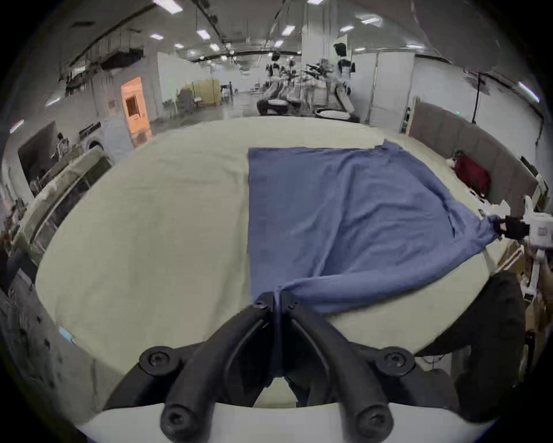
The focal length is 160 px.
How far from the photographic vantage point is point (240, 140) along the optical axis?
52.4cm

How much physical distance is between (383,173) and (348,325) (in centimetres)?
38.5

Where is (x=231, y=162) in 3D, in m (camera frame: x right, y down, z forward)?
(-0.117, -0.154, 0.393)

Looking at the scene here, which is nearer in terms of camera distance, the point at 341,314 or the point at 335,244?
the point at 341,314

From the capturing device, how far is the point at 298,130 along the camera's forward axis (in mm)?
633

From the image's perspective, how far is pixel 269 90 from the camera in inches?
114.02

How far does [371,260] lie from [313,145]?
428 mm

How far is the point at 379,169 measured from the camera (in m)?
0.372

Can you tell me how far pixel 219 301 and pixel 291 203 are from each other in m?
0.183

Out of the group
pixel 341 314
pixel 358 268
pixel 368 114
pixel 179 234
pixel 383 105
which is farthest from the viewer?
pixel 368 114

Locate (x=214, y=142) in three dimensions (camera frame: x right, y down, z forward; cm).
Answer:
(-22.9, -29.1, 52.7)

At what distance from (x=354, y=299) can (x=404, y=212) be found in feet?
0.770

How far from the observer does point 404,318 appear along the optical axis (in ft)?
0.445

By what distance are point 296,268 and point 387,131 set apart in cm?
128.4

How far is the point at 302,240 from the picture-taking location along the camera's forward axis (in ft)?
0.697

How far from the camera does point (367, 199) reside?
10.93 inches

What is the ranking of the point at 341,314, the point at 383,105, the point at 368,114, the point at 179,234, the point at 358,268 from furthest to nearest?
the point at 368,114
the point at 383,105
the point at 179,234
the point at 358,268
the point at 341,314

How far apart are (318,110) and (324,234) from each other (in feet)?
9.322

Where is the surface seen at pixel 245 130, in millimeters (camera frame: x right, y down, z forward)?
(-137, -406, 642)

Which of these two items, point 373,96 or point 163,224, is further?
point 373,96

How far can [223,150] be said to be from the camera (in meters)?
0.456

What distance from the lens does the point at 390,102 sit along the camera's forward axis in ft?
6.351

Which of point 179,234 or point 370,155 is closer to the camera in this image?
point 179,234
